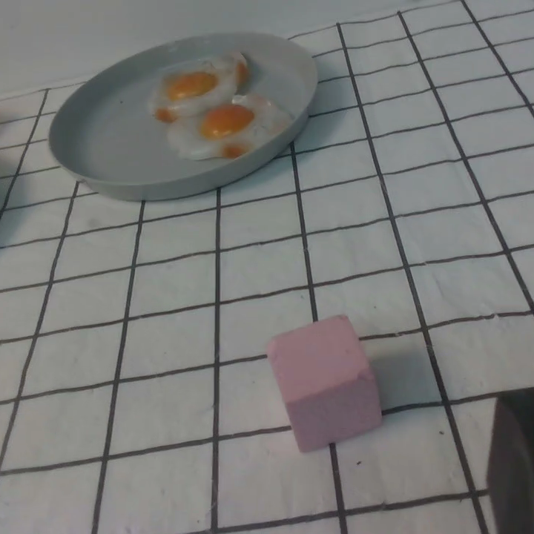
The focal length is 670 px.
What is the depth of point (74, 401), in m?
0.312
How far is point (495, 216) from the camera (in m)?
0.342
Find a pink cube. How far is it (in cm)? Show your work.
Pixel: (328, 382)
Opposite edges: (307, 325), (345, 439)
Apparent span = sqrt((345 - 307)**2 + (439 - 325)**2) = 120 px
Physical span ~ 4.7 cm
Distance from the camera = focal length * physical span / apparent span = 670 * 4.7 / 120 = 26.2 cm
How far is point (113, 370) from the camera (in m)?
0.321
